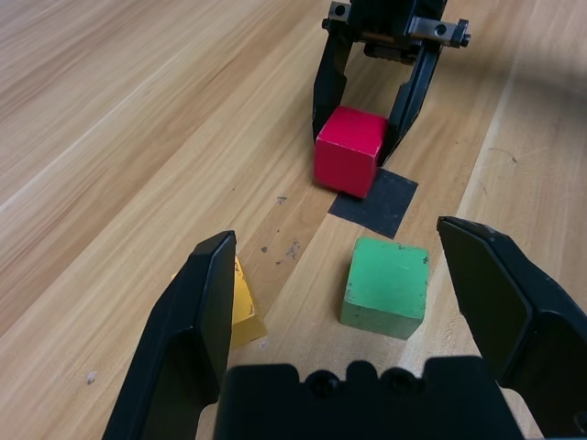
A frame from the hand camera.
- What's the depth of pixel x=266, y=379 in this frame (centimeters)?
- 6.2cm.
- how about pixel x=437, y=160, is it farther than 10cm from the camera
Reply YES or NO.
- YES.
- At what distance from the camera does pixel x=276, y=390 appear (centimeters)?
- 5.9cm.
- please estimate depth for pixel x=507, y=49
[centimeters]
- 34.3cm.
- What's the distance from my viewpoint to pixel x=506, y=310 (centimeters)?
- 8.5cm.
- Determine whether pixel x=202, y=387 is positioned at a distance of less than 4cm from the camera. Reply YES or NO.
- NO.
